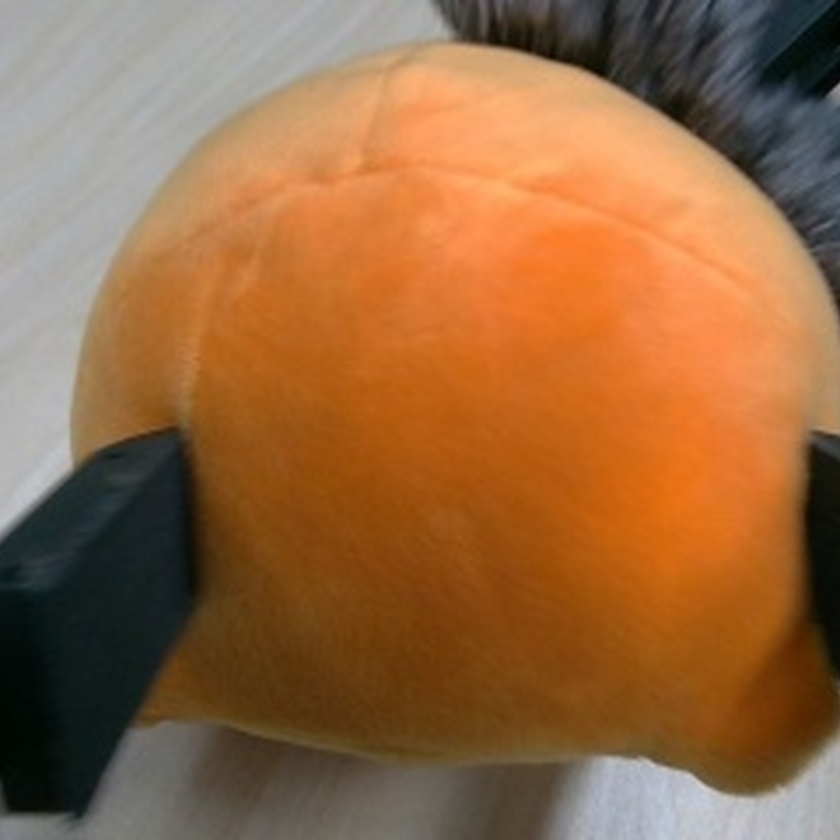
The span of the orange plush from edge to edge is 4 inches.
